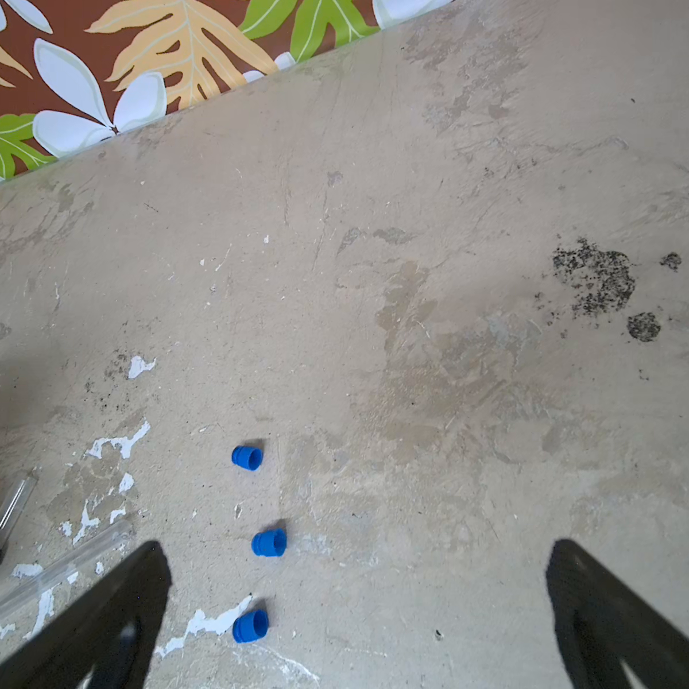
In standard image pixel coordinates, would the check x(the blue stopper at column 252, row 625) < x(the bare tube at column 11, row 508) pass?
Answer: no
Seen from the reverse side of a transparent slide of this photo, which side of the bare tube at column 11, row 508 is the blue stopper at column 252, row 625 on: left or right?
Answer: left
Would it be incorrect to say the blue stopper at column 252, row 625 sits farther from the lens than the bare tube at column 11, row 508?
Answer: yes
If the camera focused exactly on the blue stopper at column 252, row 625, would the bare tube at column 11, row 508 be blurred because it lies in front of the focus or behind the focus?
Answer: behind the focus
